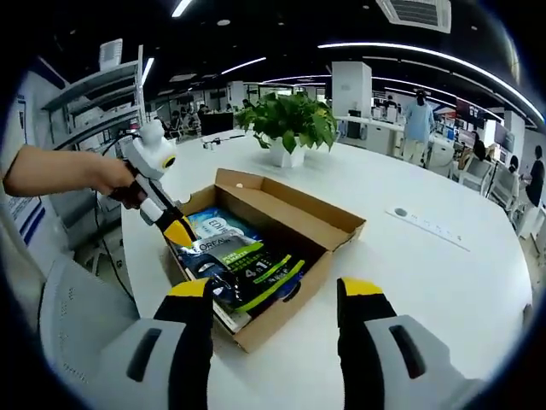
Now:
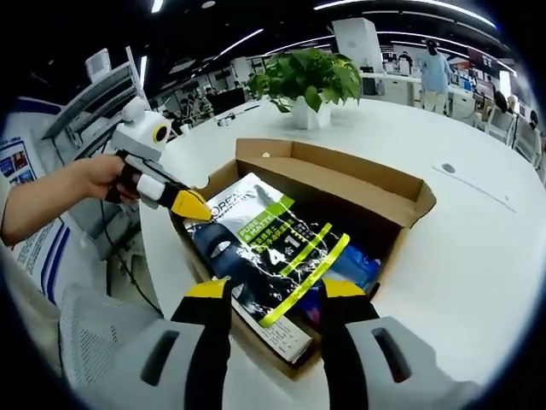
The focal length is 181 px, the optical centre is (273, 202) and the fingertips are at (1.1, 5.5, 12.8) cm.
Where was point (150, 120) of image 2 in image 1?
[164, 149]
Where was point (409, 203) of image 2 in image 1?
[344, 235]
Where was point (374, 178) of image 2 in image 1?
[324, 216]
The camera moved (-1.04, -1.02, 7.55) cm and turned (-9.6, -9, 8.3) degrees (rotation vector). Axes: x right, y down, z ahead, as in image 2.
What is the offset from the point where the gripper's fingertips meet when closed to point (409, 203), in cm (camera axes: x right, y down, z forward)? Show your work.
Same point in image 1: (344, 235)
Lens distortion: too large to triangulate
Estimated depth ≈ 21.2 cm
Right of the camera ≈ 20.2 cm
Down from the camera ≈ 0.3 cm
Offset = (right, down, depth) - fingertips = (20.2, 0.3, 21.2) - (1.1, 5.5, 12.8) = (19.1, -5.2, 8.4) cm
Between the fingers? no
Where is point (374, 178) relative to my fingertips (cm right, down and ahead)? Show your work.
Same point in image 1: (324, 216)
Lens distortion: too large to triangulate
Estimated depth ≈ 28.0 cm
Right of the camera ≈ 17.8 cm
Down from the camera ≈ -4.1 cm
Offset = (right, down, depth) - fingertips = (17.8, -4.1, 28.0) - (1.1, 5.5, 12.8) = (16.7, -9.6, 15.2) cm
Between the fingers? no
